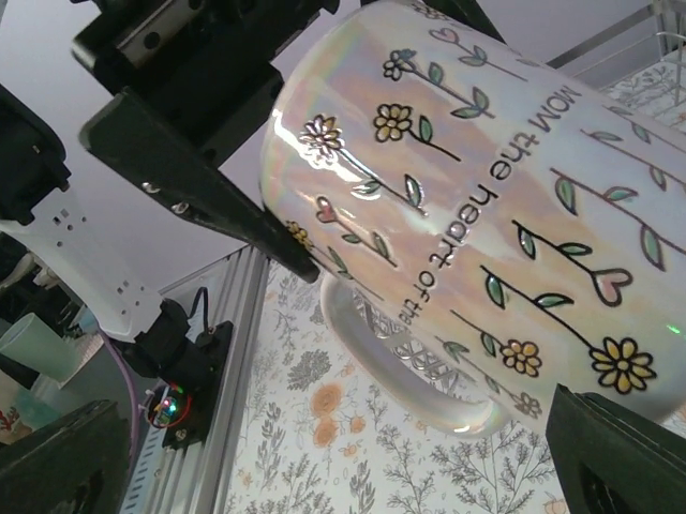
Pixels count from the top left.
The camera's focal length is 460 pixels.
distant one of the mug at x=548, y=214, the surface at x=31, y=464: the mug at x=548, y=214
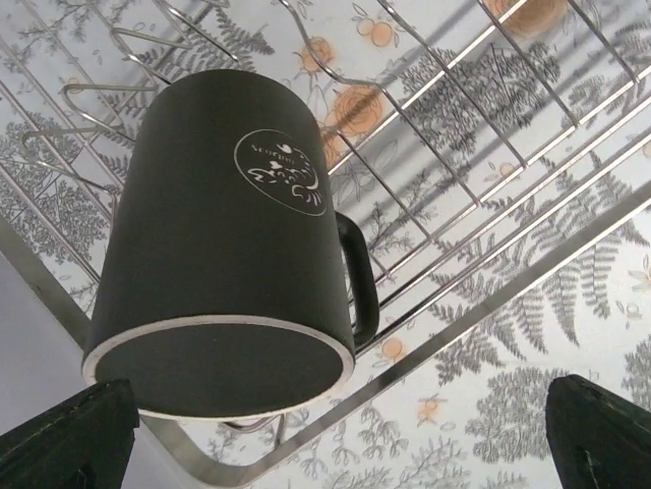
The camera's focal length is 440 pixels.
distant one of the surface at x=589, y=464, the black mug at x=223, y=234: the black mug at x=223, y=234
